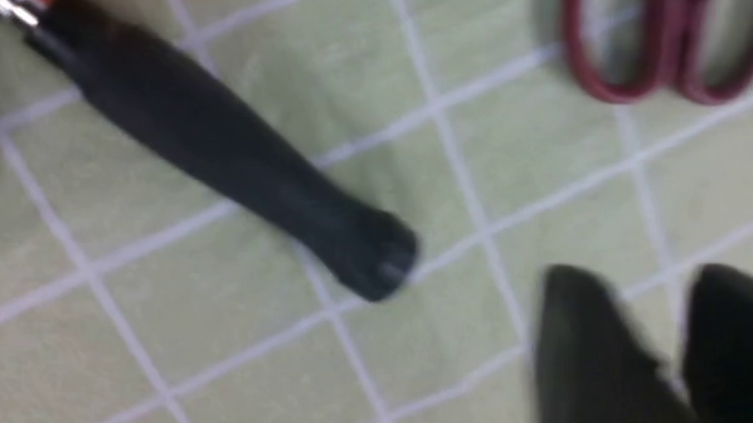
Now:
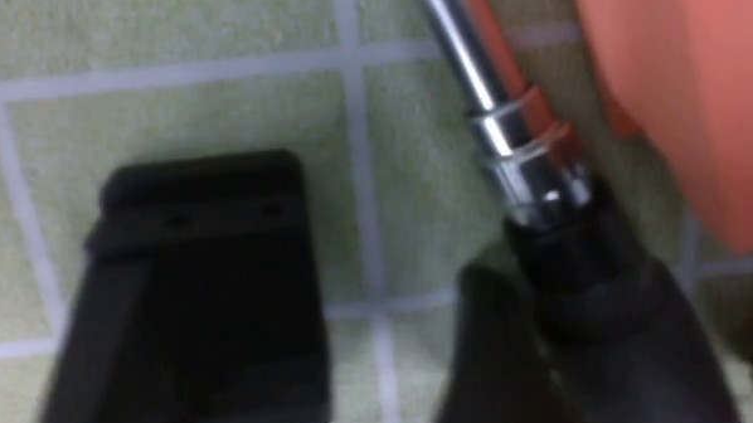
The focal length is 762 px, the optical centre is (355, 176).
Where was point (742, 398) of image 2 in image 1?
[279, 119]
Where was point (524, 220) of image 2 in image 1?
[20, 23]
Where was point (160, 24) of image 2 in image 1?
out of view
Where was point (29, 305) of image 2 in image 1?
out of view
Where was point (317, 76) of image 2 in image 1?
out of view
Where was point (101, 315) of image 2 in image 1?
out of view
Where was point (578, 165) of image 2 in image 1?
out of view
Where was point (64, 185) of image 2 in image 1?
out of view
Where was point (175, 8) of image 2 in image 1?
out of view
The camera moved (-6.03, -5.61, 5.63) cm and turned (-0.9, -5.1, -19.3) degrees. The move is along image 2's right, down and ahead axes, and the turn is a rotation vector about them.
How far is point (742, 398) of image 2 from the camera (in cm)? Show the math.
Match in image 1: (279, 119)
Lens distortion: small
Corrected for the turn = (279, 119) rotated by (0.9, 5.1, 19.3) degrees = (371, 97)
Parallax in x = 371 - 742 = -371 px
Pixels from centre = 371 - 355 = 16 px
Depth = (focal length × move right - pixels from centre × move ahead) / parallax = (762 × (-6.03) - 16 × 5.63) / (-371) = (-4594.86 - 90.08) / (-371) = -4684.94 / (-371) = 12.6 cm
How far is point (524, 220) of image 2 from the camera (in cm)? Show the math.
Match in image 1: (20, 23)
Lens distortion: small
Corrected for the turn = (20, 23) rotated by (0.9, 5.1, 19.3) degrees = (164, -73)
Parallax in x = 164 - 524 = -360 px
Pixels from centre = 164 - 355 = -191 px
Depth = (focal length × move right - pixels from centre × move ahead) / parallax = (762 × (-6.03) - (-191) × 5.63) / (-360) = (-4594.86 - (-1075.33)) / (-360) = -3519.53 / (-360) = 9.8 cm
